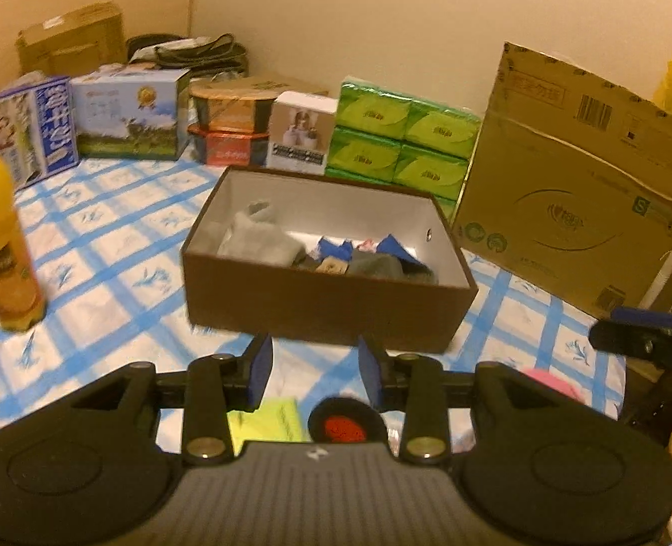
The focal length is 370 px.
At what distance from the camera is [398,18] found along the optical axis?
1.02 m

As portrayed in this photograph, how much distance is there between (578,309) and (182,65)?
141.1 cm

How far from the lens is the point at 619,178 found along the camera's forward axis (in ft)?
1.53

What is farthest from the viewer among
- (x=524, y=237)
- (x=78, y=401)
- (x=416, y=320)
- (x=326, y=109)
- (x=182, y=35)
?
(x=182, y=35)

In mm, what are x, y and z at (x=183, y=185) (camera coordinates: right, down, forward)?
(-314, -178, 716)

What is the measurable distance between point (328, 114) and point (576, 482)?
0.72m

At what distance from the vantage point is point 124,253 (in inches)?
20.71

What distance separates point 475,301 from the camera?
586 millimetres

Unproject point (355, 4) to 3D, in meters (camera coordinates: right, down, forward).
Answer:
(0.079, -0.931, 1.066)

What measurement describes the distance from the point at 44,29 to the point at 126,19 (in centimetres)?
46.3

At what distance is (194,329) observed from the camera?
44.7cm

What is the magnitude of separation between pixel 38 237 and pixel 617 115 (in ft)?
3.24

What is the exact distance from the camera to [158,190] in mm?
687

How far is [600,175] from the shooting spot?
1.593 ft

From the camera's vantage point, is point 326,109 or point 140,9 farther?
point 140,9

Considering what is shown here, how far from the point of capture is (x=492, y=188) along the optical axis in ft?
2.04

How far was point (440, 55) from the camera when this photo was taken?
1.02 m

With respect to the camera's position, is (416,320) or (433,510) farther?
(416,320)

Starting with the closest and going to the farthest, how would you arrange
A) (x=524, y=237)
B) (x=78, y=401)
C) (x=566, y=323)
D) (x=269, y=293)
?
(x=78, y=401) < (x=269, y=293) < (x=566, y=323) < (x=524, y=237)

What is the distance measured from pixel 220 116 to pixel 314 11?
77.9cm

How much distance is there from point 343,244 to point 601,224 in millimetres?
454

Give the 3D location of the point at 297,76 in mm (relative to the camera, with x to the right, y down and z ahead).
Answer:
(-148, -779, 1339)

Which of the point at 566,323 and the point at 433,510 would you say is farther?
the point at 566,323
